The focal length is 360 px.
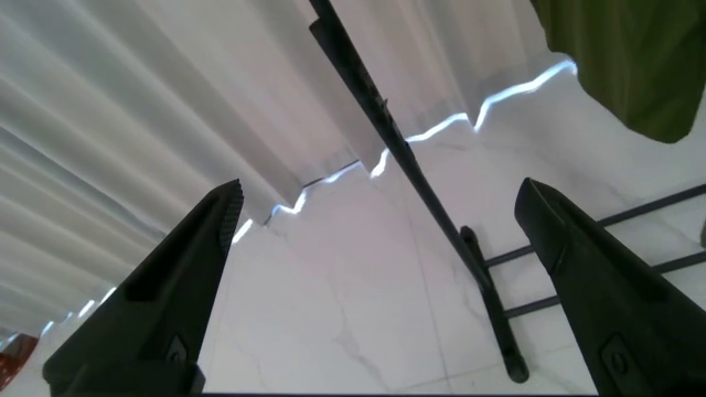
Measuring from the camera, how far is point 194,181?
1407mm

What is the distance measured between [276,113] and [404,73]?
477 millimetres

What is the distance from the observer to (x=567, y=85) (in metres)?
1.166

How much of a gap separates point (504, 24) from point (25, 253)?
2.123m

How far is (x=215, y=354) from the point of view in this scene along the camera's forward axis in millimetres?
1213

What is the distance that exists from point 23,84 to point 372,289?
1.242 metres

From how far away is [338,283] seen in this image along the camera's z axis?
1.137m

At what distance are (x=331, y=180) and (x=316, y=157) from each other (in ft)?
0.409

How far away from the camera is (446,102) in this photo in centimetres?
130.5

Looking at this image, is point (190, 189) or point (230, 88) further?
point (190, 189)

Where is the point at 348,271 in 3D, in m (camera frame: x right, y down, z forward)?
(-0.009, 0.232, 1.149)

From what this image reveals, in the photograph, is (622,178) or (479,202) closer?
(622,178)

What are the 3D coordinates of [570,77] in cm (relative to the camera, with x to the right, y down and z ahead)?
(73.3, -40.7, 117.8)

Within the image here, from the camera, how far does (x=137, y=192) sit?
4.612 feet

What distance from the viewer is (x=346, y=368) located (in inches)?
37.07

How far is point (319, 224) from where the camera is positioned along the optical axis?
1.371m

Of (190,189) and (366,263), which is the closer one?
(366,263)

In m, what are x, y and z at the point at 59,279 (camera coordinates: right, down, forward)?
(-1.401, 0.384, 1.690)

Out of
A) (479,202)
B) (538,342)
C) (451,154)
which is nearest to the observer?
(538,342)

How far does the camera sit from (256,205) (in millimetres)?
1514

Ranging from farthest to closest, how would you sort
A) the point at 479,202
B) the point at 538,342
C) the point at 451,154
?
the point at 451,154
the point at 479,202
the point at 538,342

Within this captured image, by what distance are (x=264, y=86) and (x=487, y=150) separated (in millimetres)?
779

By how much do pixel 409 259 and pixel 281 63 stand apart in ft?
2.435
